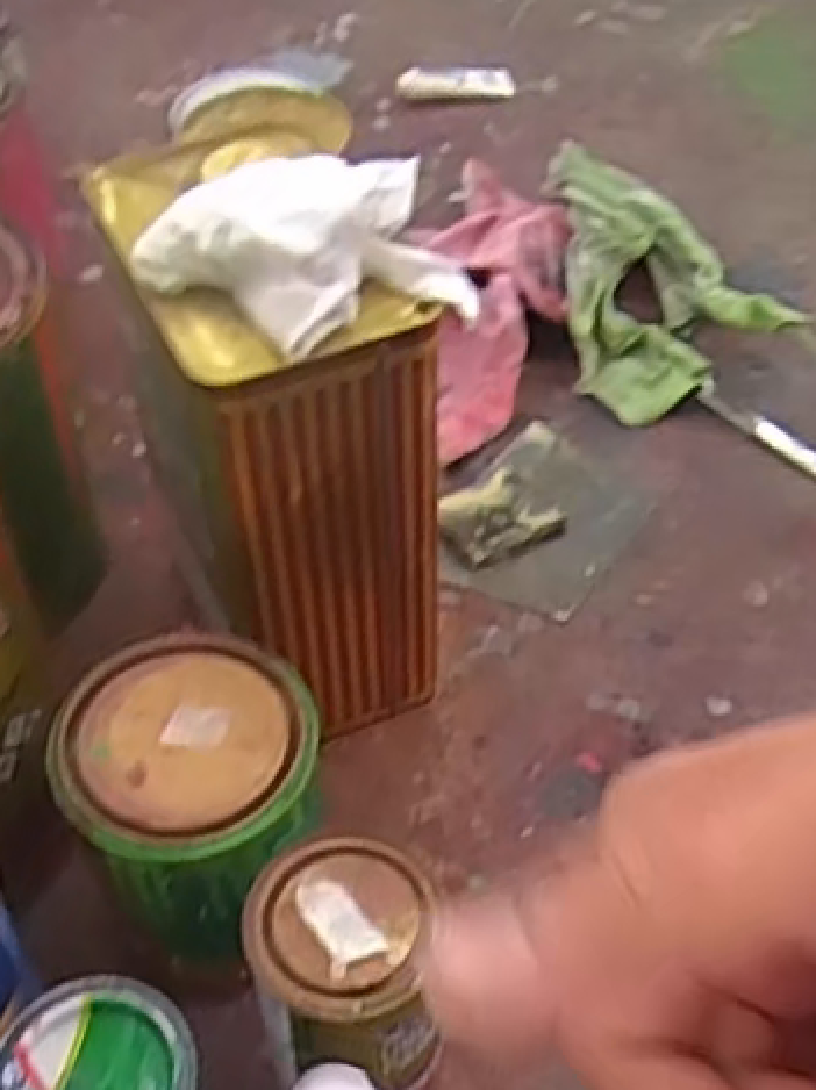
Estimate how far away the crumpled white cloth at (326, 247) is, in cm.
51.8
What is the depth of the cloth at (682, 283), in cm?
86.2
